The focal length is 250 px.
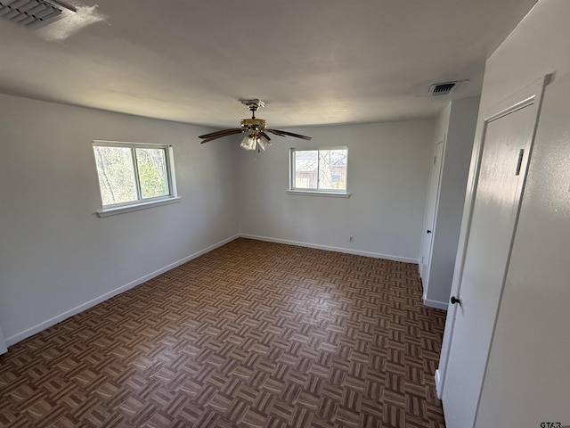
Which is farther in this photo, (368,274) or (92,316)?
(368,274)

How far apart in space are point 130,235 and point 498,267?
3.92 metres

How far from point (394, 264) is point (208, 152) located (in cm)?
393

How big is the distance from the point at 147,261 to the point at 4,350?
5.32ft

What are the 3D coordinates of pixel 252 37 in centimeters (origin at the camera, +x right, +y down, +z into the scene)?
(-15, -82, 115)

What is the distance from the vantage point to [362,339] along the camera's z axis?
8.29 ft

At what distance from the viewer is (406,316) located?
2893 mm

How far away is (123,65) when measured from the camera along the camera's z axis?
149 centimetres

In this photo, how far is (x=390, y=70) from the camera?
5.23 feet

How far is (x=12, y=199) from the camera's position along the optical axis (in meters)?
2.36

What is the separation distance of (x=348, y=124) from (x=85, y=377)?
455 cm

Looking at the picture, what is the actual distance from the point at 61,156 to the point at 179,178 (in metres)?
1.61

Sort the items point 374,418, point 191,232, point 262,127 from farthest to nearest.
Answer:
point 191,232 > point 262,127 > point 374,418

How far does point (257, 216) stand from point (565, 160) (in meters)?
5.04

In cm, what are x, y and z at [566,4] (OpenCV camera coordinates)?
(84, -63, 74)

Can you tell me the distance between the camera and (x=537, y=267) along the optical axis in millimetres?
791

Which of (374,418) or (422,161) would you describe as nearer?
(374,418)

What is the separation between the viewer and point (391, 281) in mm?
3689

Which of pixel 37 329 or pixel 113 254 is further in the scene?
pixel 113 254

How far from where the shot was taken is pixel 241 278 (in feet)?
12.5

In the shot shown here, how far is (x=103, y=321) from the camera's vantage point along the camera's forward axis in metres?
2.83

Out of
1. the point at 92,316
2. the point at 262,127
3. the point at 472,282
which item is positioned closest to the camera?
the point at 472,282

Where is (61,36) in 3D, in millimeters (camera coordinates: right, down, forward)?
(-1033, -820, 1137)
